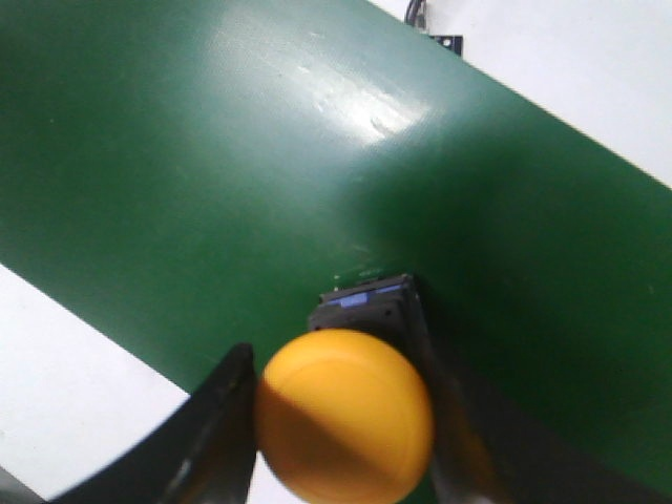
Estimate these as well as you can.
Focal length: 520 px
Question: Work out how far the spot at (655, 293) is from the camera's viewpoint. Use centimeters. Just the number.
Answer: 16.3

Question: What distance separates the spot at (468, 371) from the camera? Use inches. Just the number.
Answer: 3.8

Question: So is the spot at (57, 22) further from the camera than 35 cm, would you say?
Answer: no

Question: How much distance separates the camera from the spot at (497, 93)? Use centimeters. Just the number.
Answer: 16.3

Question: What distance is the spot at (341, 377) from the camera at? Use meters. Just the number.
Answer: 0.095

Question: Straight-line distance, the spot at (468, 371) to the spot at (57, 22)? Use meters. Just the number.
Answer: 0.181

